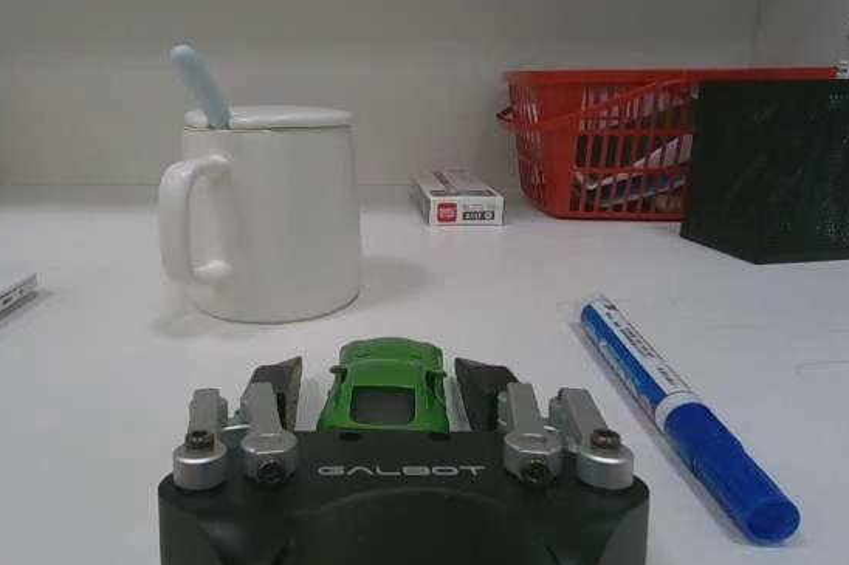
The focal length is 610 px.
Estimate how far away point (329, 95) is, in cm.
62.8
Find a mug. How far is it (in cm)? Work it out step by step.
Location: (268, 211)
Endpoints: (259, 107), (259, 321)
Apparent span = 321 - 107 = 214 px
True span: about 9.8 cm
Distance from the camera = focal length * true span / apparent span = 610 * 9.8 / 214 = 27.9 cm
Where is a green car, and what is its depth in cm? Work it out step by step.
Location: (386, 384)
Endpoints: (332, 384), (442, 385)
Apparent span = sqrt((442 - 332)^2 + (385 - 384)^2) = 110 px
True span: about 3.5 cm
Distance from the camera = focal length * true span / apparent span = 610 * 3.5 / 110 = 19.4 cm
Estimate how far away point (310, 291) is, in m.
0.285
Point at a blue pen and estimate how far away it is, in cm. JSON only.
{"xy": [685, 412], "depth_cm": 17.8}
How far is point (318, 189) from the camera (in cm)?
27.8
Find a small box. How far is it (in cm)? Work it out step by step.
Location: (460, 198)
Endpoints: (424, 198), (503, 196)
Apparent span = sqrt((503 - 424)^2 + (198 - 196)^2) = 79 px
True span: about 6.0 cm
Distance from the camera = focal length * true span / apparent span = 610 * 6.0 / 79 = 46.3 cm
